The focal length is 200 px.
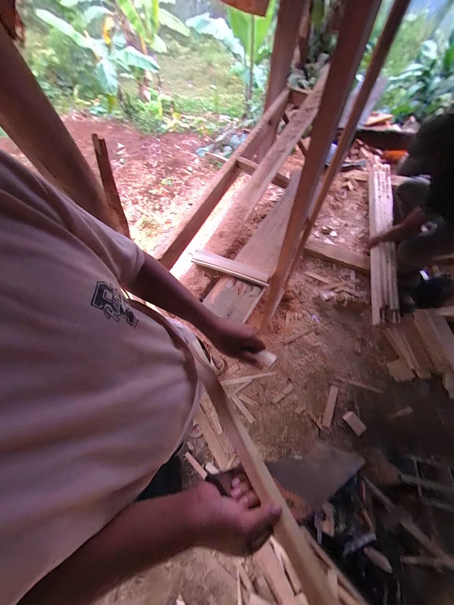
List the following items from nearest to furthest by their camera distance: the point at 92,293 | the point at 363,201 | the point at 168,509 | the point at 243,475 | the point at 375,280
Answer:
the point at 92,293
the point at 168,509
the point at 243,475
the point at 375,280
the point at 363,201

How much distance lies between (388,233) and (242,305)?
46.22 inches

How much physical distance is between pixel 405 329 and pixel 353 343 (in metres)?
0.297

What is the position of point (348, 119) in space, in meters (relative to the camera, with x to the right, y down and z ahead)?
(0.298, -0.450, 0.499)

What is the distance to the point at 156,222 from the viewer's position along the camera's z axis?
8.109 ft

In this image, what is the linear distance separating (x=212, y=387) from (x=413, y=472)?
3.663 feet

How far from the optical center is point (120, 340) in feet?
0.794

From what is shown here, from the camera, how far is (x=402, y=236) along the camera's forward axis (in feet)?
3.999

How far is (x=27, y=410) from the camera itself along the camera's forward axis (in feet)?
0.536

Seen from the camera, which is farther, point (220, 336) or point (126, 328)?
point (220, 336)

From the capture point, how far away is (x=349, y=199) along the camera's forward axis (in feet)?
5.449

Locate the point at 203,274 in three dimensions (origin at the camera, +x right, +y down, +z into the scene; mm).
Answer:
(-88, -105, 753)

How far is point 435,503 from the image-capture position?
0.938m

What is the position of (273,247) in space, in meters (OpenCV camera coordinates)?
(0.176, -0.209, 0.765)

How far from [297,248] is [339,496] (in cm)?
106.1

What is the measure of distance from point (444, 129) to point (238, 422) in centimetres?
131.5

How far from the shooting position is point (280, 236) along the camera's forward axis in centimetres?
79.1

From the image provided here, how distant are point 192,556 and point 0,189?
1495mm

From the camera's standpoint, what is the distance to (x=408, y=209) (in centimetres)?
116.1

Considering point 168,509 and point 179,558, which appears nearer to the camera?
point 168,509

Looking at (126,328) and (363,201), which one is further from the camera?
(363,201)

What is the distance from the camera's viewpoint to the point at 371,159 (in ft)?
5.501

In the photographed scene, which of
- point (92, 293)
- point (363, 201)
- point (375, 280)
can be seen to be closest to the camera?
point (92, 293)
